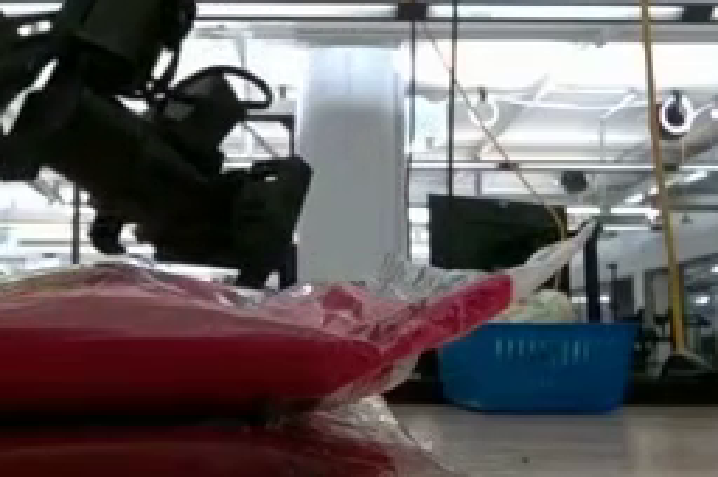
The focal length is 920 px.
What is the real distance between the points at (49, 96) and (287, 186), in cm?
14.3
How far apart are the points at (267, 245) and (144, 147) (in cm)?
9.4
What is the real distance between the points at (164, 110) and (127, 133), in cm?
7.9
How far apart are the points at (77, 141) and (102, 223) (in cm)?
13.2
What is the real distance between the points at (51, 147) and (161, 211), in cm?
8.2
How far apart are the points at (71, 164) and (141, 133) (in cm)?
4.6
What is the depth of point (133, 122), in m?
0.537
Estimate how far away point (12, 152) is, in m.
0.503
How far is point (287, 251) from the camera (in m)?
0.535
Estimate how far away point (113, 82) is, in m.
0.549
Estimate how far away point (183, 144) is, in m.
0.569
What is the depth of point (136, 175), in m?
0.539
